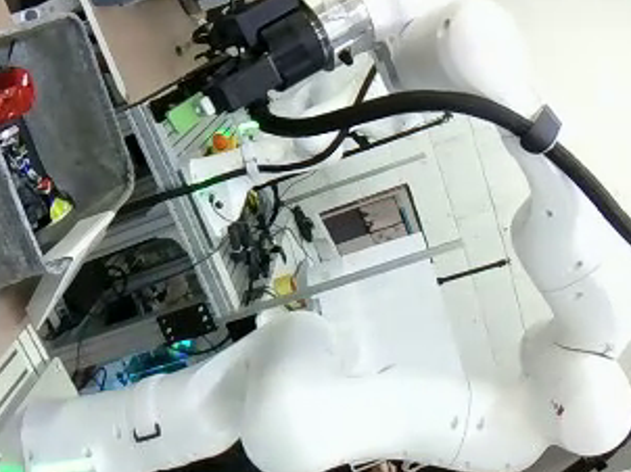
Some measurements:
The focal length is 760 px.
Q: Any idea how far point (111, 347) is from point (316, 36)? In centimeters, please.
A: 151.9
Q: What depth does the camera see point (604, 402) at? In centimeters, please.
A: 68.8
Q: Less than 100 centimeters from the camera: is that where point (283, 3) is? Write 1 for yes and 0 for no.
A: 1
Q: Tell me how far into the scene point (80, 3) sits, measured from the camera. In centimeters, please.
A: 169.6
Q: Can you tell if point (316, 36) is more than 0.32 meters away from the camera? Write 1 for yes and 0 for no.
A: 1
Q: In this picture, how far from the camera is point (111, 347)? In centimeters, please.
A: 200.1
